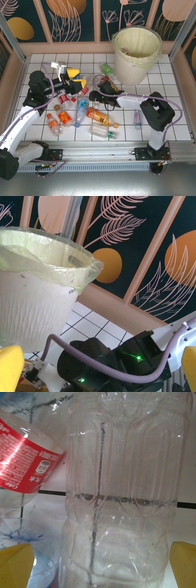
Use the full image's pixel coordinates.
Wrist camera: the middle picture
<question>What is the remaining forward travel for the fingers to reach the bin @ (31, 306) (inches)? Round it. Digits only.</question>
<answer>11</answer>
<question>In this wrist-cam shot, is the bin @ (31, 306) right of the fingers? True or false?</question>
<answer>false</answer>
